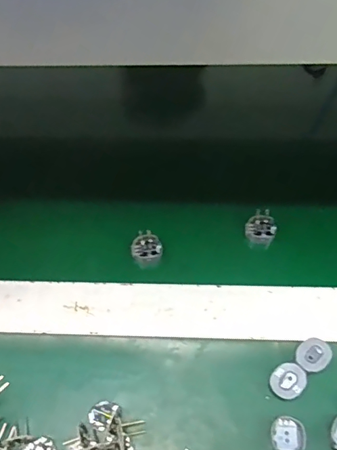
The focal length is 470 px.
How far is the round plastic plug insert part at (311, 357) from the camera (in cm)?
38.8
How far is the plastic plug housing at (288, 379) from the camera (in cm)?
38.1
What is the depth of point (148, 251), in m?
0.45
